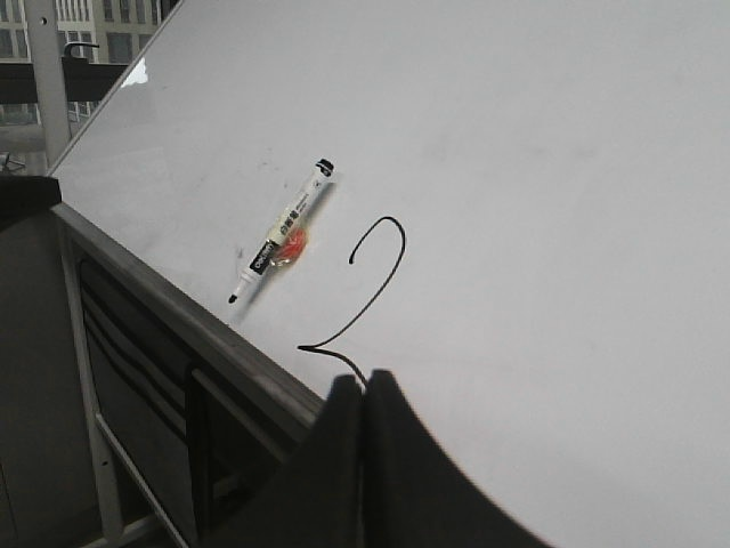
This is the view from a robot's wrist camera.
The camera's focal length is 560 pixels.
Tell me the distance from the viewpoint to the point at x=591, y=489.
(A) 0.253 m
(B) 0.130 m
(A)
Tell me the distance from the viewpoint to the point at x=307, y=58.
(A) 0.175 m
(B) 0.585 m
(C) 0.261 m
(D) 0.391 m
(B)
Tell me the distance from the viewpoint to the point at x=97, y=470.
(A) 1.779 m
(B) 0.709 m
(C) 1.123 m
(C)
